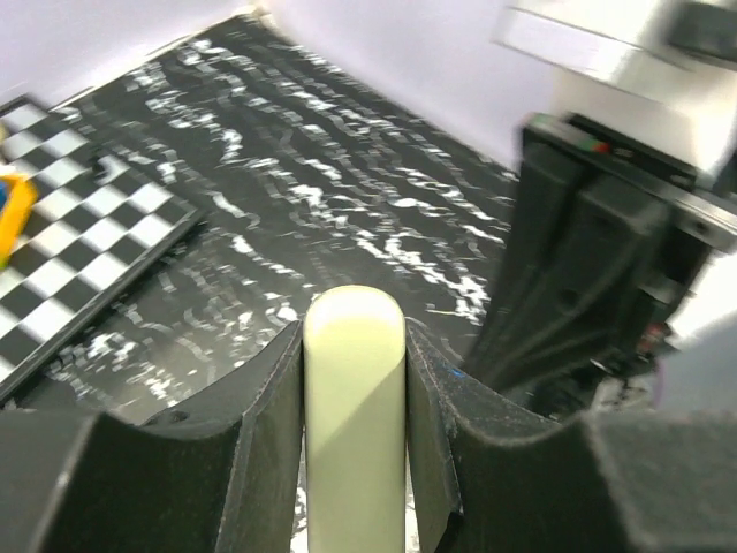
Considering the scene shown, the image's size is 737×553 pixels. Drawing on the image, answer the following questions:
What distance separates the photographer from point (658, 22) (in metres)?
0.099

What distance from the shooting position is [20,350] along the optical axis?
438 mm

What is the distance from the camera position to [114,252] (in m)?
0.509

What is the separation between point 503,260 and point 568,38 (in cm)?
9.1

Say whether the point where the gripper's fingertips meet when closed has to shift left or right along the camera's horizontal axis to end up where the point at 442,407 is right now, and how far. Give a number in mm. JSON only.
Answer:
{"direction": "right", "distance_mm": 17}

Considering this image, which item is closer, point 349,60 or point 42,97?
point 42,97

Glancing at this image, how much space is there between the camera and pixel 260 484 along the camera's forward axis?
0.075 m

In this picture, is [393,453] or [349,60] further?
[349,60]

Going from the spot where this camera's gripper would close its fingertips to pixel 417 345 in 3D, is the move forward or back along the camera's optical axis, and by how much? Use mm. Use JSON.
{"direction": "back", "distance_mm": 29}

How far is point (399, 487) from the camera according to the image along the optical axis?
124 mm

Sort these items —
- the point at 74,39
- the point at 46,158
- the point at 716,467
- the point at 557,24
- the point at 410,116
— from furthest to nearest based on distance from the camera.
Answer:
the point at 410,116 → the point at 74,39 → the point at 46,158 → the point at 557,24 → the point at 716,467

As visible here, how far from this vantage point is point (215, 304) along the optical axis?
52.1cm

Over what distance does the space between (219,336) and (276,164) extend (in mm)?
274

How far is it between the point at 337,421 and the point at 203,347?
0.410 metres

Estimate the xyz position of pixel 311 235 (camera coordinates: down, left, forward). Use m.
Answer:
(-0.058, 0.064, 0.594)

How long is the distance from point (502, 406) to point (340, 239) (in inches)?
20.74

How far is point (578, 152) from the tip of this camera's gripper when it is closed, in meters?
0.097

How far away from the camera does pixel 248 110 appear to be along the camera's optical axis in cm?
69.3

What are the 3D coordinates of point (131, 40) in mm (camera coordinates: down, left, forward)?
(-367, 351, 685)

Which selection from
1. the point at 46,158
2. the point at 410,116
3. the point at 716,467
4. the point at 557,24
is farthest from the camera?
the point at 410,116

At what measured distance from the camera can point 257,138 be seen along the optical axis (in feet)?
2.180

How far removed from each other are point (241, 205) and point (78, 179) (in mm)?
196

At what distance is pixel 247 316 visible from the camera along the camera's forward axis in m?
0.521

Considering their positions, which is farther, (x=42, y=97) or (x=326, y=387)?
(x=42, y=97)

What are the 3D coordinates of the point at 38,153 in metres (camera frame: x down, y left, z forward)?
(-0.158, 0.402, 0.557)

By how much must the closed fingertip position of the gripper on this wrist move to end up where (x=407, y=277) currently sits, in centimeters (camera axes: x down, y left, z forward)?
(-2.2, -6.3, 43.9)

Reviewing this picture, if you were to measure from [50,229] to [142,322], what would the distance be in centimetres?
15.3
